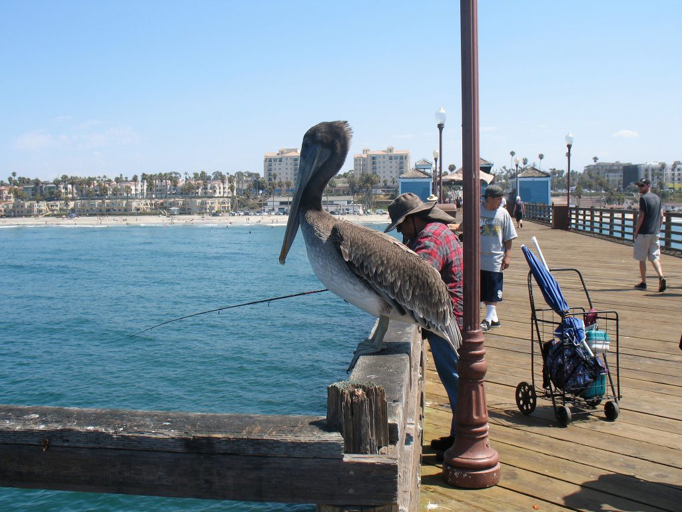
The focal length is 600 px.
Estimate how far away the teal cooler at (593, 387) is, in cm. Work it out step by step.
Edge pixels: (582, 397), (607, 375)
Physical span ≈ 25.4 cm
Apparent span = √((607 - 582)² + (397 - 375)²) = 33 px
Depth = focal length · physical span / apparent span = 600 · 25.4 / 33 = 461.8 cm
